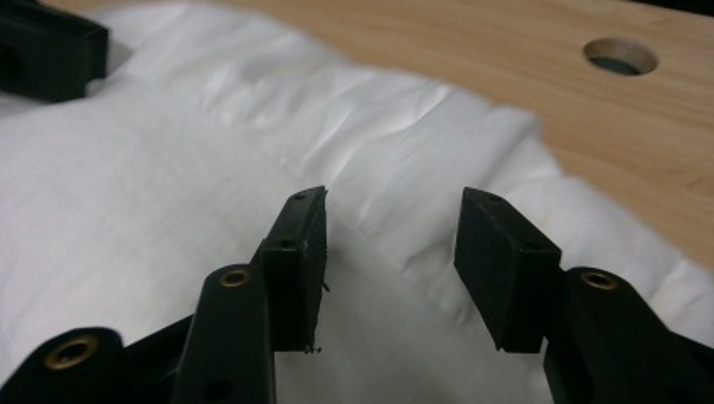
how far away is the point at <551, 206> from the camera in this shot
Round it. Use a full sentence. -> The camera sees the point at <551, 206> at a depth of 0.17 m.
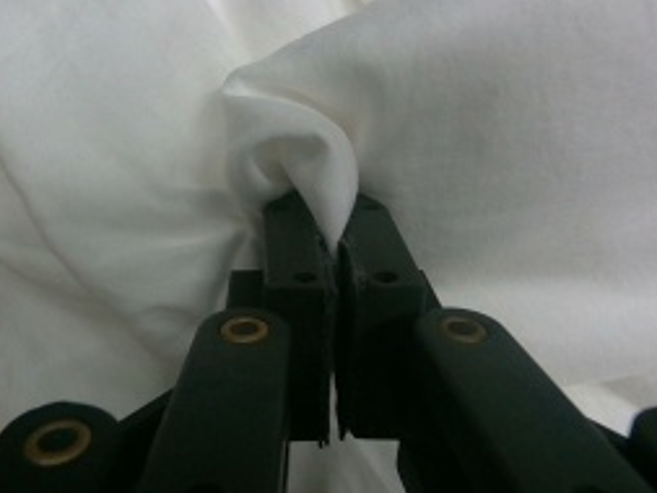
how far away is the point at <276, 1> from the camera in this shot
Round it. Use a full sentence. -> The camera sees the point at <276, 1> at a depth of 0.12 m.
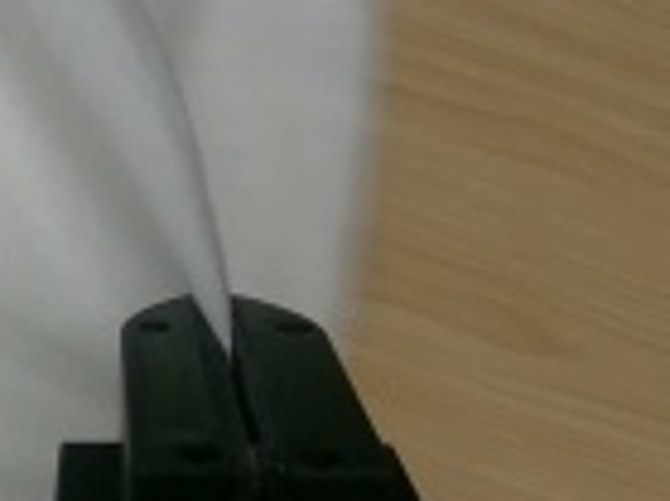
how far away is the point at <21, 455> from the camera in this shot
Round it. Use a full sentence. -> The camera sees the point at <21, 455> at a depth of 0.17 m.
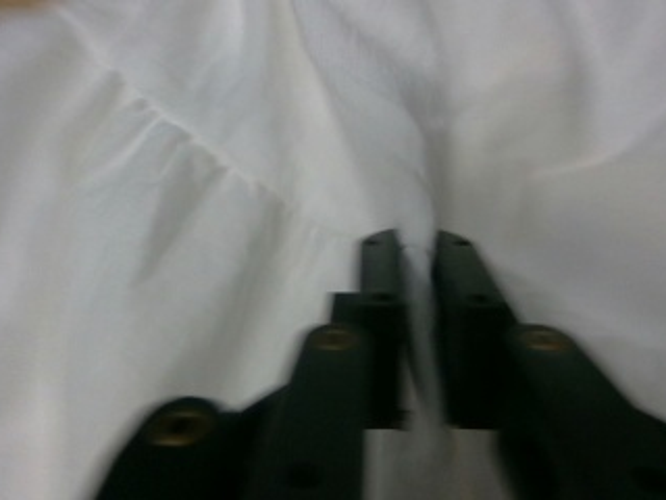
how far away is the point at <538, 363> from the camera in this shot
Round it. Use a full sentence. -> The camera sees the point at <538, 363> at a depth of 0.06 m.
